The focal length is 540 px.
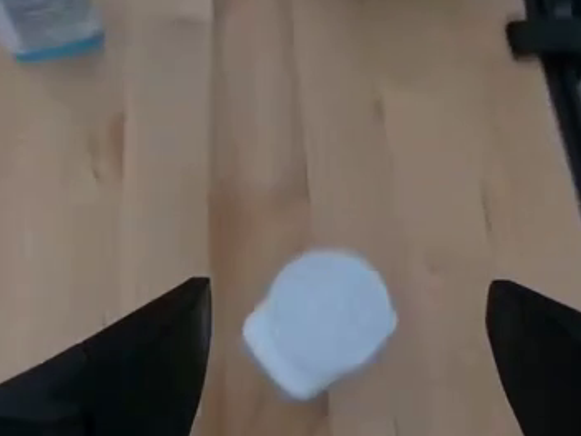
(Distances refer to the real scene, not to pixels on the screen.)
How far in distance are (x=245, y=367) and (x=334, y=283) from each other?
3.67 inches

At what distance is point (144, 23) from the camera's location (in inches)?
11.81

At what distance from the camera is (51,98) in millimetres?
278

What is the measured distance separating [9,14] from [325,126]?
0.526 feet

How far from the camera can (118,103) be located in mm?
282

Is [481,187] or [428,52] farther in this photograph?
[428,52]

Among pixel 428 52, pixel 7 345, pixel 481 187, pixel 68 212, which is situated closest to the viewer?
pixel 7 345

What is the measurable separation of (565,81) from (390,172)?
13.2 centimetres

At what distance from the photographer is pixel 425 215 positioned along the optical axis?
0.278 meters

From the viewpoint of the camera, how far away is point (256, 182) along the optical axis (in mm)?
274

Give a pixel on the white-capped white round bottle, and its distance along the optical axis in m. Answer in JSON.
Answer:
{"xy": [321, 321], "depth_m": 0.165}

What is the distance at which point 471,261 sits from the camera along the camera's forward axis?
0.272m

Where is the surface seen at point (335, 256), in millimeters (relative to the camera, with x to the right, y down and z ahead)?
(15, 13, 176)

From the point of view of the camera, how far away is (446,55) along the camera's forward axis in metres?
0.315

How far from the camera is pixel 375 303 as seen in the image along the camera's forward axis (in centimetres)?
16.9

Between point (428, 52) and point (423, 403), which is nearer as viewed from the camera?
point (423, 403)

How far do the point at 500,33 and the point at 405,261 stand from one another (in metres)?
0.165

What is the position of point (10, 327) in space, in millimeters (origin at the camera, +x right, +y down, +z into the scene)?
(-123, 48, 238)
